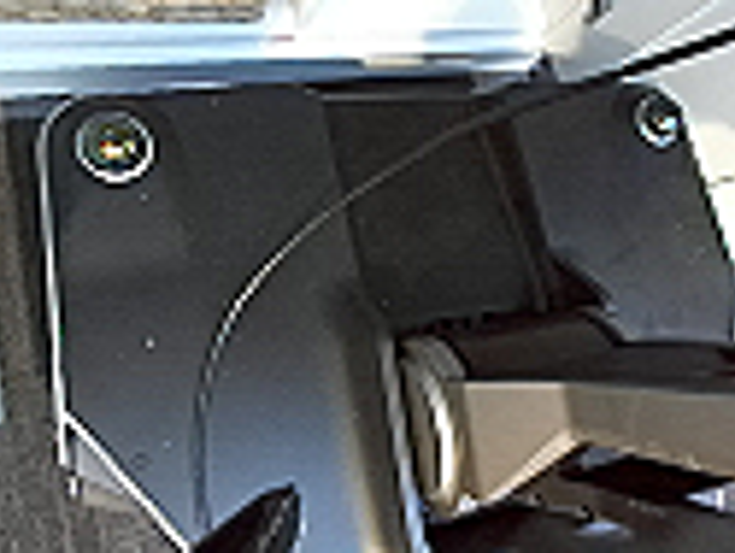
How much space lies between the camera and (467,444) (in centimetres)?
31.7

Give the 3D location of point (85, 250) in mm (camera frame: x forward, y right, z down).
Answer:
(373, -201, -19)

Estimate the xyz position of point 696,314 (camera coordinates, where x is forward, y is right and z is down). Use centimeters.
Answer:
(52.5, 32.9, 3.8)

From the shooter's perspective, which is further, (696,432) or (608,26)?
(608,26)

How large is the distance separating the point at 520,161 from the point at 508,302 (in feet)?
0.460

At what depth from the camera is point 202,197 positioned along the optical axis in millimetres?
409

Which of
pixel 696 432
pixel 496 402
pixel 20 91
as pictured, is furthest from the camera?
pixel 20 91

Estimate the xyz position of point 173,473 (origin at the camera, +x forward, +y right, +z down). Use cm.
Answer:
(35.3, -13.2, 13.4)

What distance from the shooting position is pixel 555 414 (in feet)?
0.826

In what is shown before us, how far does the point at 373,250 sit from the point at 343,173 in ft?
0.262

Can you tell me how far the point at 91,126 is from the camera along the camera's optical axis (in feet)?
1.274

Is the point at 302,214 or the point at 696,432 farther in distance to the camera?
the point at 302,214

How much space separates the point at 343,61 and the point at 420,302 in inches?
15.98

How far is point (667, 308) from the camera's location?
51.7 centimetres

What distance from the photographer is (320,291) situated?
417mm

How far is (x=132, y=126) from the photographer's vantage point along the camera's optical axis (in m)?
0.396

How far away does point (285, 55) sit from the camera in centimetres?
66.6

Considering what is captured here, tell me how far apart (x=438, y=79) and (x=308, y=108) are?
424 mm

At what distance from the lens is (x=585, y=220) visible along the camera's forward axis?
0.515 m

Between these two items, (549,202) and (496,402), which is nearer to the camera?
(496,402)

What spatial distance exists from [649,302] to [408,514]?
318mm

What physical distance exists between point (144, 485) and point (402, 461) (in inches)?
6.90

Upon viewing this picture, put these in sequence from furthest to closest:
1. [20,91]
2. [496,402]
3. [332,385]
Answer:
[20,91] → [332,385] → [496,402]
